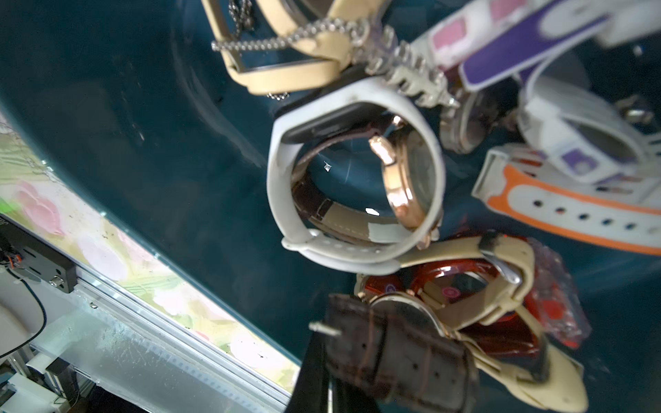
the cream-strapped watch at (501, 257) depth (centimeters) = 8.2
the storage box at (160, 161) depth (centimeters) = 10.6
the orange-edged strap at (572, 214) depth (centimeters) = 6.9
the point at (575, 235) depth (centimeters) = 7.2
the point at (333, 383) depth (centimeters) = 6.6
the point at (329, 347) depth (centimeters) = 6.5
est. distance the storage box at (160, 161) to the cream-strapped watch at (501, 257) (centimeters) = 14.4
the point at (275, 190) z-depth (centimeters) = 9.8
